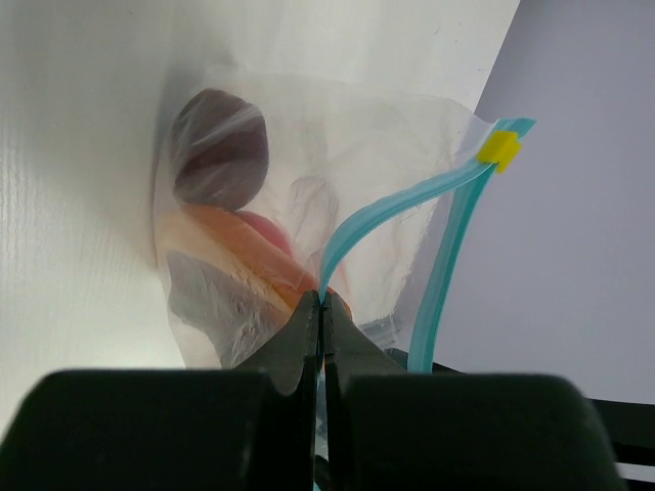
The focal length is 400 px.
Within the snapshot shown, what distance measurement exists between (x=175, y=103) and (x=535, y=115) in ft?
2.18

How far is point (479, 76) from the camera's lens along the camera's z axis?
26.10 inches

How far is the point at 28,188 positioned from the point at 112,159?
5.6 cm

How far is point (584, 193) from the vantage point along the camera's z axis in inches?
27.00

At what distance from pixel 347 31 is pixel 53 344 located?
39.5 centimetres

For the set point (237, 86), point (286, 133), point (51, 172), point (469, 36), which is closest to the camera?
point (51, 172)

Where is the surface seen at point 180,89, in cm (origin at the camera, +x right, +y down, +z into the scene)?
(-11.5, -12.4, 30.6)

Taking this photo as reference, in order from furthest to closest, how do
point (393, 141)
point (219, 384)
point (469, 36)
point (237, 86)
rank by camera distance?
point (469, 36) > point (393, 141) > point (237, 86) > point (219, 384)

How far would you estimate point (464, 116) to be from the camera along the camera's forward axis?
0.67 metres

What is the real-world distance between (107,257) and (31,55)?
14.9cm

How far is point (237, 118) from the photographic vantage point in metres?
0.33

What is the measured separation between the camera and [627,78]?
0.64 m

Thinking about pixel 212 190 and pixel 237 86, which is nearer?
pixel 212 190

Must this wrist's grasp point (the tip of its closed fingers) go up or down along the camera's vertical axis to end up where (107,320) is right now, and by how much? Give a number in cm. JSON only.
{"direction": "down", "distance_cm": 4.3}

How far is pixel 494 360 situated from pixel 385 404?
85.3 centimetres

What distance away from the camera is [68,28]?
0.24 m

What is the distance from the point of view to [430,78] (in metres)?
0.56

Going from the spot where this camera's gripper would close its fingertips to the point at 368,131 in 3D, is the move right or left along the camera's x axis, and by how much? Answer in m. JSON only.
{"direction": "right", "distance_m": 0.052}

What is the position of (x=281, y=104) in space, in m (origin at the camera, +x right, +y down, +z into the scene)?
(-0.045, -0.140, 0.384)

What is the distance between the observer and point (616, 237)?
662 millimetres

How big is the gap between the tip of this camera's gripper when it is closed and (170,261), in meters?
0.21

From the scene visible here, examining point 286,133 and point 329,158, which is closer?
point 286,133

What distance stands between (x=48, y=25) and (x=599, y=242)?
0.78m

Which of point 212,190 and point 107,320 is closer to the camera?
point 212,190

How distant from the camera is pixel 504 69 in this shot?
2.466 feet

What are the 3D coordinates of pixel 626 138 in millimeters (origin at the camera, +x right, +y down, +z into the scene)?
(489, -182, 647)

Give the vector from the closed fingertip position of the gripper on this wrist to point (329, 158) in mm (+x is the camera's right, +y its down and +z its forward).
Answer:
(2, -125, 312)
